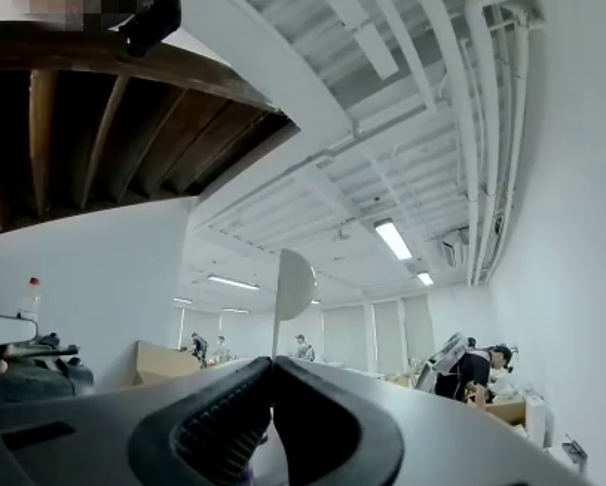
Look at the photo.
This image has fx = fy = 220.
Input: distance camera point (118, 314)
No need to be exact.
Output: 1.2 meters
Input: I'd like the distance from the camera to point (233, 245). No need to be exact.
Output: 3.0 meters
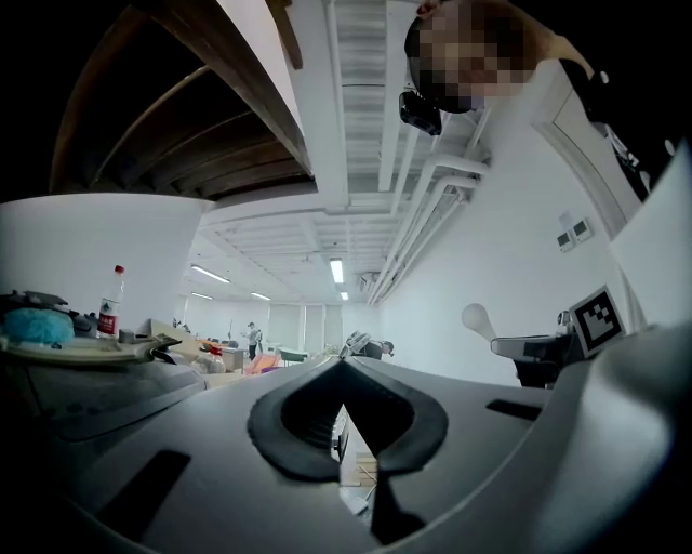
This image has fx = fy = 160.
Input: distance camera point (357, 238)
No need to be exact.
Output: 2.5 meters
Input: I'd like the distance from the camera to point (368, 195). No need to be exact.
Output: 1.4 meters
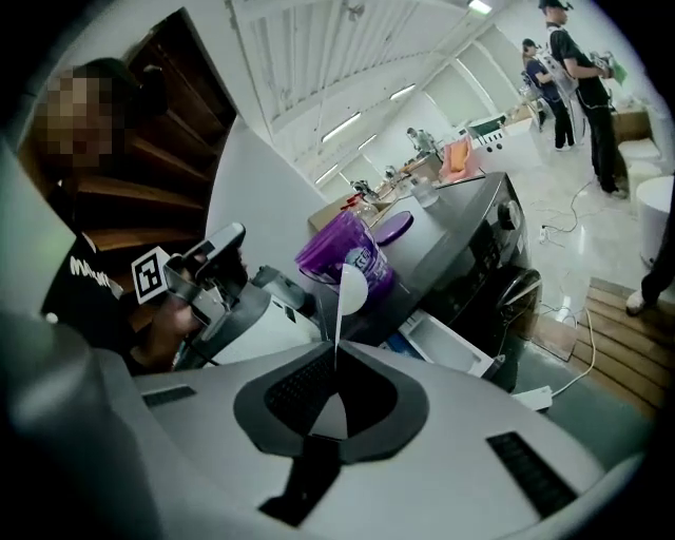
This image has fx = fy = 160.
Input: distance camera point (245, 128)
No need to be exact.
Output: 1.2 meters
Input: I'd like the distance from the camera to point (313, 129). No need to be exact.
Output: 2.7 meters
